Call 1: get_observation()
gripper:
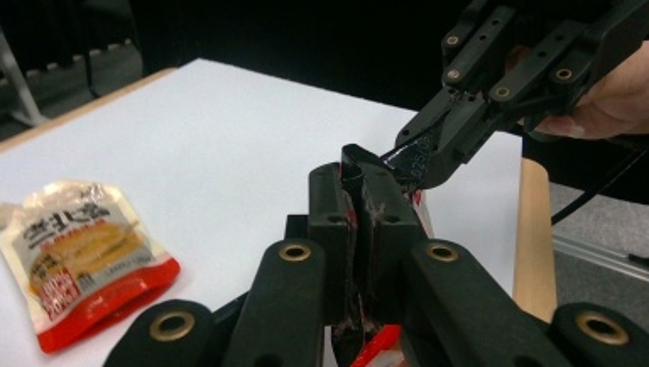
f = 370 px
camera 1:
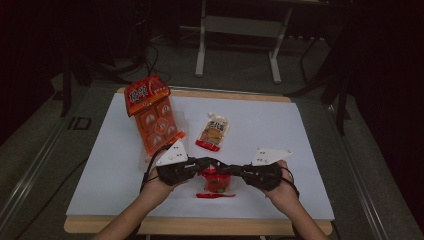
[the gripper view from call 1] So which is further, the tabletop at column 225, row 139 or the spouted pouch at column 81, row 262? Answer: the tabletop
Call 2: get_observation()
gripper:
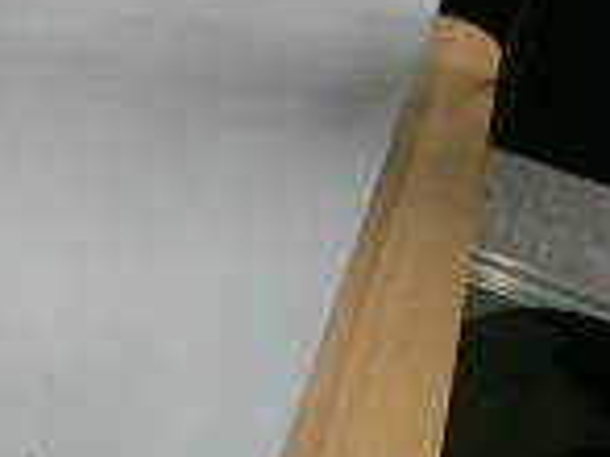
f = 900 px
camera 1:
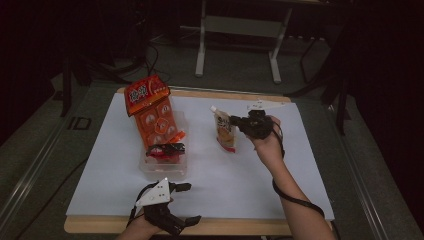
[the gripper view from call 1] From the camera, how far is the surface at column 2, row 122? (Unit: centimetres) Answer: 154.0 cm
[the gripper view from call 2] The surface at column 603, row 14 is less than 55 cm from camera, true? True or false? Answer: false
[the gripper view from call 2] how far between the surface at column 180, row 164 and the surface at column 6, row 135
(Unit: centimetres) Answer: 5.9 cm
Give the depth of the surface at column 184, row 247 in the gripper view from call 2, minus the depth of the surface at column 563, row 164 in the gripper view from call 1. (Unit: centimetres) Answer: -93.7 cm
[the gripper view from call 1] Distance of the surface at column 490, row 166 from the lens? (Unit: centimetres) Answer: 41.6 cm
